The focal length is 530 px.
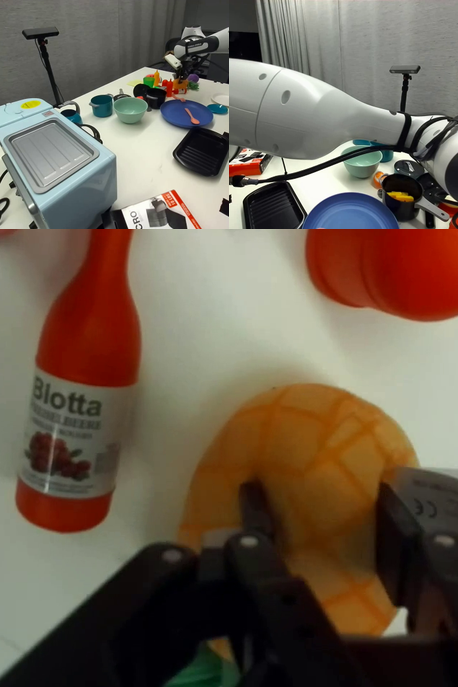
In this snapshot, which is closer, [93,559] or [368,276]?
[368,276]

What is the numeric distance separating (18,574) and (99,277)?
12.5 cm

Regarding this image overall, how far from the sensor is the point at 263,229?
0.181 m

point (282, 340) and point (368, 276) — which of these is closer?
point (368, 276)

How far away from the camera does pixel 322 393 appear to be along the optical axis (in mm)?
177

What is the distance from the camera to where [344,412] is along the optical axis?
167 mm

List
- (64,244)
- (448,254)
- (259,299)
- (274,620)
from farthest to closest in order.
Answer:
(259,299) → (64,244) → (448,254) → (274,620)

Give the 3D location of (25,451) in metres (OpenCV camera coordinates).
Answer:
(-0.065, -0.002, 0.168)

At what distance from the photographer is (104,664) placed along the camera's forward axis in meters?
0.089

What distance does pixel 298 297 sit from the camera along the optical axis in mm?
194

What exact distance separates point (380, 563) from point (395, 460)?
3.2 cm

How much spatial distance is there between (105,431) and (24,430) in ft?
0.136

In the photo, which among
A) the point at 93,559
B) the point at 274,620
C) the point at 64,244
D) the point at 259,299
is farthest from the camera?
the point at 93,559

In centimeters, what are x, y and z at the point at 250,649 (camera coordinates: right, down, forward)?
(0.4, 3.6, 10.1)

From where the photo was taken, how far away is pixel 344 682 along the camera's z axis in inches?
2.99

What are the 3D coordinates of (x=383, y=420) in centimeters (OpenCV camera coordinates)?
(4.9, -1.2, 17.1)

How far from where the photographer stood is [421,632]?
0.407ft

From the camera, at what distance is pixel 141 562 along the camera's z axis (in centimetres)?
11.7

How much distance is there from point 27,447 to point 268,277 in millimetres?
102

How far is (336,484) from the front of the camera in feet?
0.501

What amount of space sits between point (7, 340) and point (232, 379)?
8.0 cm

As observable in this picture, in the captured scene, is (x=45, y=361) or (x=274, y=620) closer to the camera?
(x=274, y=620)

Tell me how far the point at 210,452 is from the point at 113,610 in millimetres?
83
